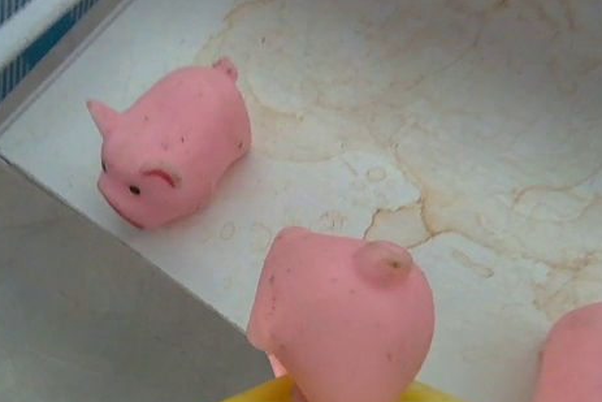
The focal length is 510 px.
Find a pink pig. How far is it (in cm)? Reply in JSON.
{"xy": [169, 147], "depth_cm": 12.8}
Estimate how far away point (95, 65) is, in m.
0.172
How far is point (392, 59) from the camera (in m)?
0.162
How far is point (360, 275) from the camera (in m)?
0.068
